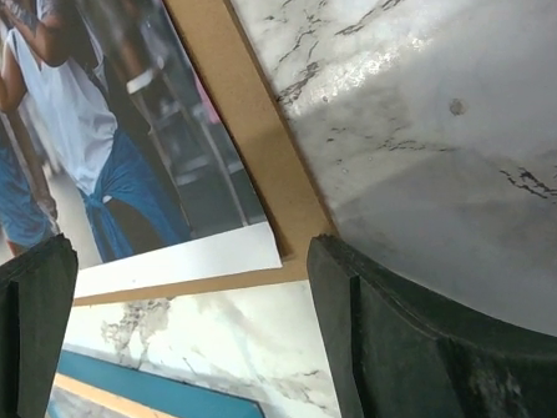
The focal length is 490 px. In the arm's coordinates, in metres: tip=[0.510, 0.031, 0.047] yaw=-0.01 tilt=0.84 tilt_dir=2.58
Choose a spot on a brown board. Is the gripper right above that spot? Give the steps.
Brown board: at (222, 92)
Where the gripper would land: (255, 210)
Gap right in the image: about -0.014 m
Gap up in the image: about 0.039 m
Image right, in the arm's axes = (cos(yaw), sin(yaw)) = (cos(-0.01), sin(-0.01)) = (1.000, -0.010)
Image up, in the arm's axes = (-sin(yaw), cos(yaw)) = (0.010, 1.000)
Move = gap right * image right + gap up * image up = -0.014 * (1.000, -0.010) + 0.039 * (0.010, 1.000) = (-0.014, 0.039) m
New position = tip + move = (0.510, 0.031) + (-0.014, 0.039) = (0.496, 0.070) m
Distance to move = sqrt((-0.014)^2 + 0.039^2) = 0.041 m
Lined up (within 0.02 m)? 0.041 >= 0.02, so no
